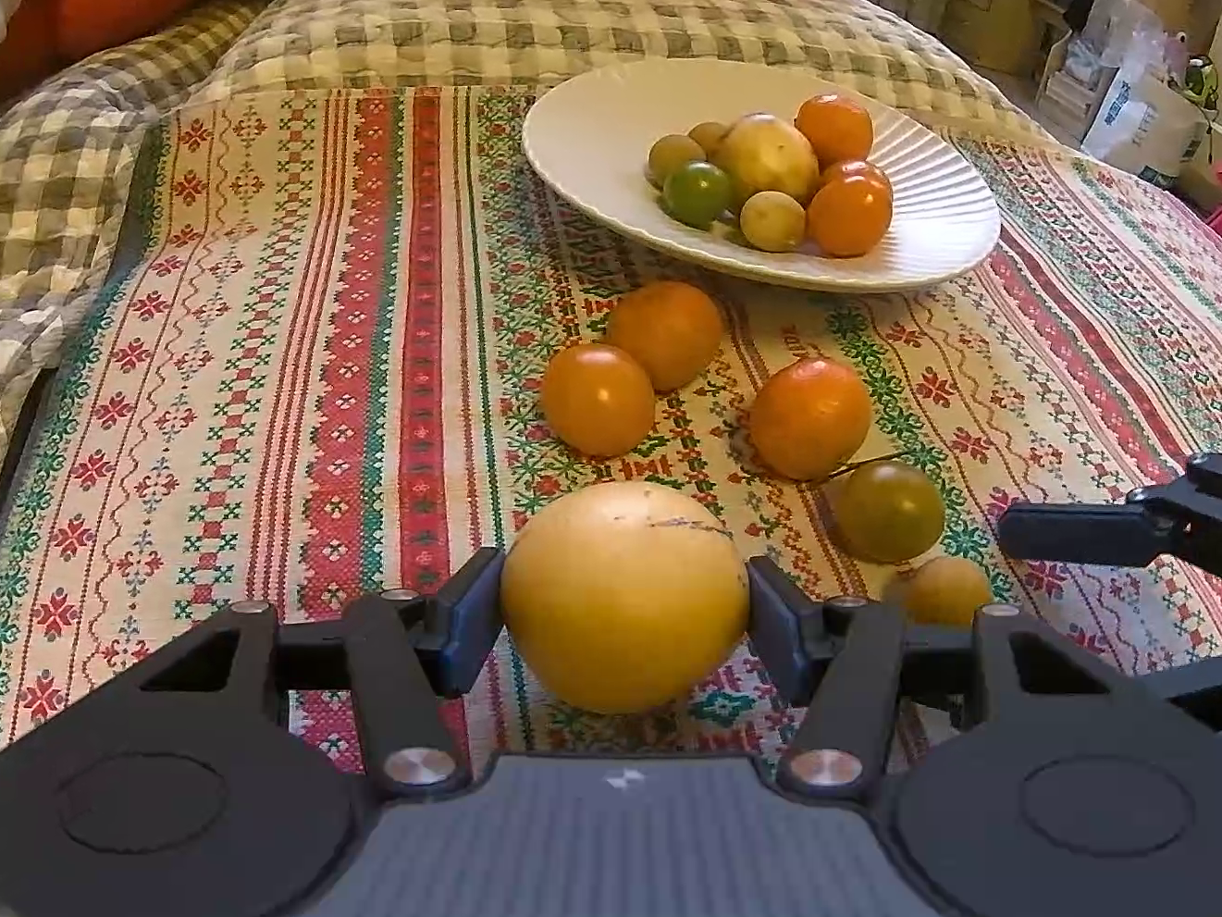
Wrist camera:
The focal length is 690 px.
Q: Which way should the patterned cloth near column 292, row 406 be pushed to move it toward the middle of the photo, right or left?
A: Right.
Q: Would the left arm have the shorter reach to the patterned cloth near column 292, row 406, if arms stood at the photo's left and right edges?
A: Yes.
